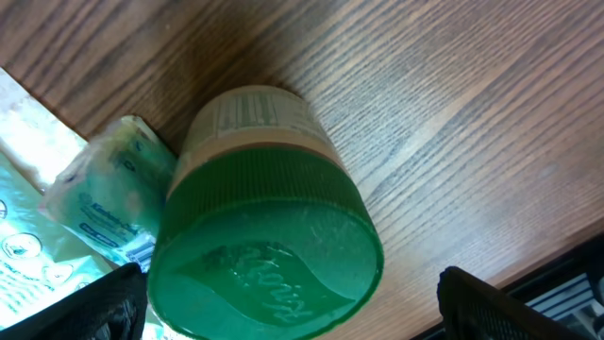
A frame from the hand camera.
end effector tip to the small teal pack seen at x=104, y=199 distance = 68 millimetres.
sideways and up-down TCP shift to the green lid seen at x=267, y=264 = 8 millimetres to the left, 14 millimetres up.
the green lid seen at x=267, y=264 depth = 81 millimetres.
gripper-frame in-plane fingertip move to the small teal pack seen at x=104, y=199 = 64 millimetres to the left, 20 millimetres up.
